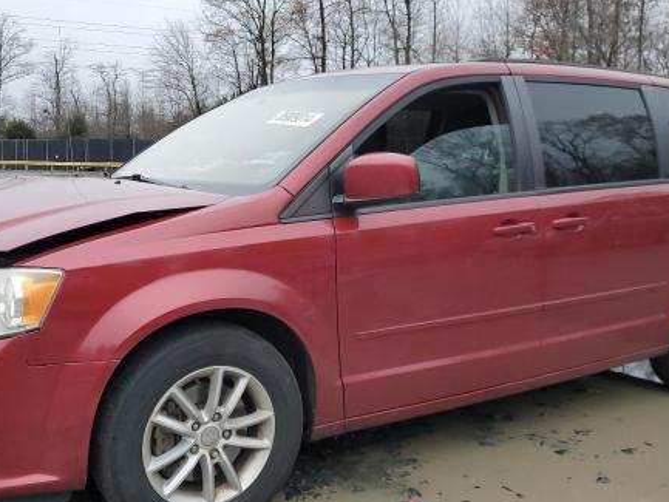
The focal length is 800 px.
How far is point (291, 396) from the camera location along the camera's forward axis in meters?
2.99

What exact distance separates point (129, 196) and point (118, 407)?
82cm

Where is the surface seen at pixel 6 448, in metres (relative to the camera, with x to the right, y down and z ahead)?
(-1.04, 0.63, 2.53)

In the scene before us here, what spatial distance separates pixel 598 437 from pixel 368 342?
5.20ft

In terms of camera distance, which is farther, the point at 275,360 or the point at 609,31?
the point at 609,31

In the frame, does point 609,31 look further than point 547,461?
Yes

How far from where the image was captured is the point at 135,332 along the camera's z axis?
2.63 metres

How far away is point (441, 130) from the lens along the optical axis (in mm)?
3593

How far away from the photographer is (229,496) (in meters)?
2.92

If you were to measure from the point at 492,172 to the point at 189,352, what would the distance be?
170cm

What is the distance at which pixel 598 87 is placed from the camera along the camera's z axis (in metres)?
4.26

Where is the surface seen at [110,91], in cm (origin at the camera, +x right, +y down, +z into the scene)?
(-1913, -1359, 6797)

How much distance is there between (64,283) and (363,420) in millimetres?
1356

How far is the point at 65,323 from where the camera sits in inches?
100

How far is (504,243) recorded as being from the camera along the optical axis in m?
3.58

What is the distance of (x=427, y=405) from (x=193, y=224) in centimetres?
133

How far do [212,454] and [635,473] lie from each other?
1.95 meters

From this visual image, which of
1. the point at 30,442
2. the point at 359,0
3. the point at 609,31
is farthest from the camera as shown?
the point at 359,0

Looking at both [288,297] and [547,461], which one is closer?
[288,297]

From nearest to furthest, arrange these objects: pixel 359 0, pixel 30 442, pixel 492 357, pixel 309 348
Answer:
pixel 30 442
pixel 309 348
pixel 492 357
pixel 359 0

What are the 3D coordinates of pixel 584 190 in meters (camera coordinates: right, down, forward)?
(1.22, -0.30, 3.97)

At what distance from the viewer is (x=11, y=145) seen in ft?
182

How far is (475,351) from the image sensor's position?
3553 millimetres
